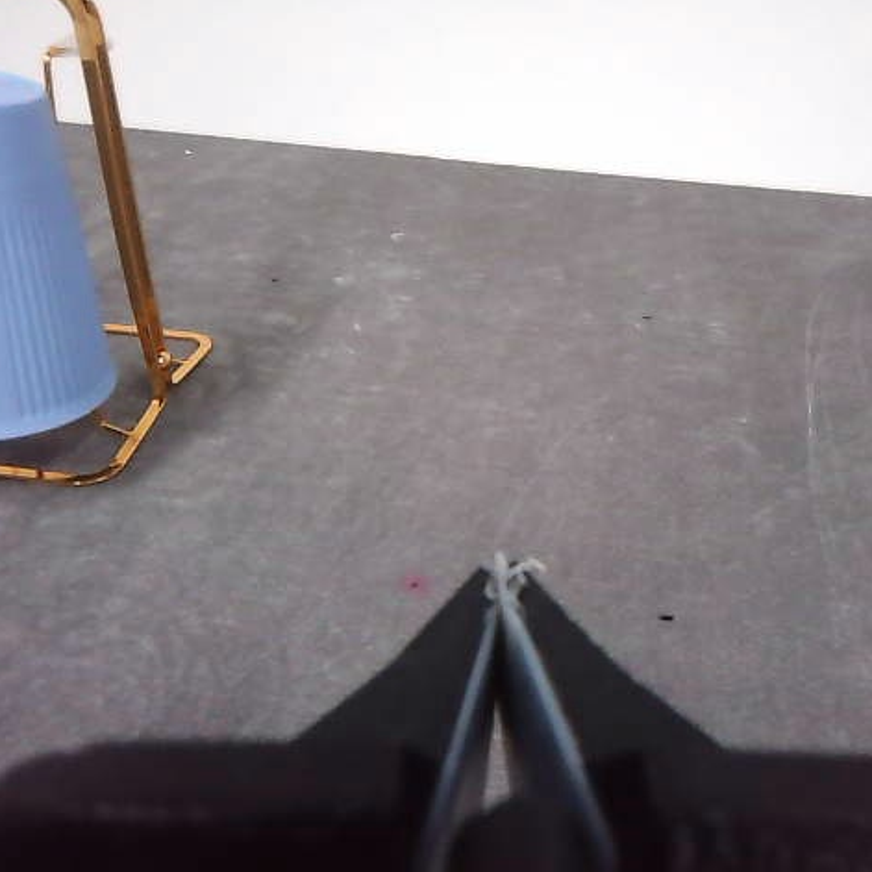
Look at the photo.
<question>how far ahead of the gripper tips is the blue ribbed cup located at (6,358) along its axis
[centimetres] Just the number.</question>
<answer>15.1</answer>
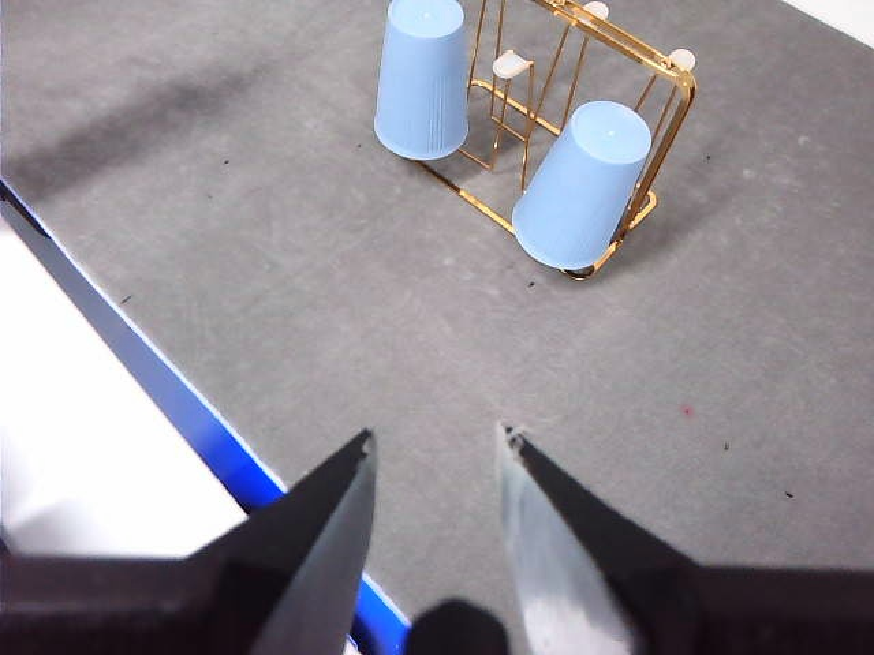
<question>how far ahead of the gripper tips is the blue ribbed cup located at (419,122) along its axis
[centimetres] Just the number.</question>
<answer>40.4</answer>
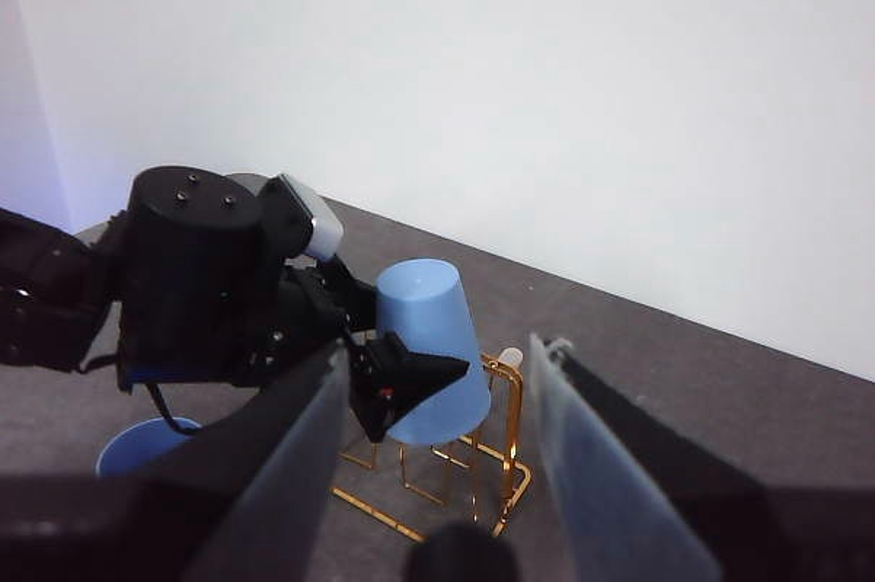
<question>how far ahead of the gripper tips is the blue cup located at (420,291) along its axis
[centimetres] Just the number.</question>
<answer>22.4</answer>
